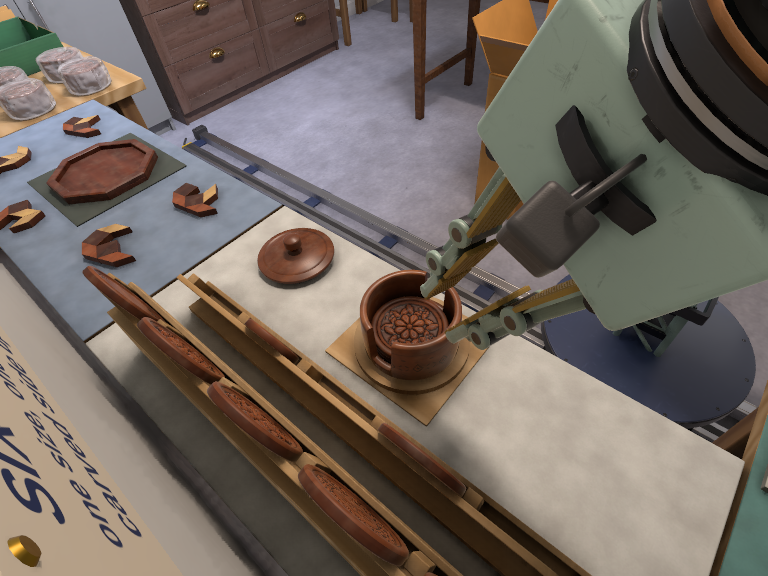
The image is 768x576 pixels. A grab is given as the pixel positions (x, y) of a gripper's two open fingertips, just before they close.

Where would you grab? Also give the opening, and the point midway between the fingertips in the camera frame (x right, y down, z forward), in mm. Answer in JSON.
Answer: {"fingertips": [[171, 211], [223, 191]], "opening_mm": 90, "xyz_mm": [-312, -146, 732]}

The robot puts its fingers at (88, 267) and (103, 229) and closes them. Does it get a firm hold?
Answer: Yes

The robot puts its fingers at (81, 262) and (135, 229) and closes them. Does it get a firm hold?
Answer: Yes

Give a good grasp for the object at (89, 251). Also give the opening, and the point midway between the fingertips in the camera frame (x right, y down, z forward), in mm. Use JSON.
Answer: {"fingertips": [[77, 260], [127, 243]], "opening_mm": 74, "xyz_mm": [-427, -55, 663]}

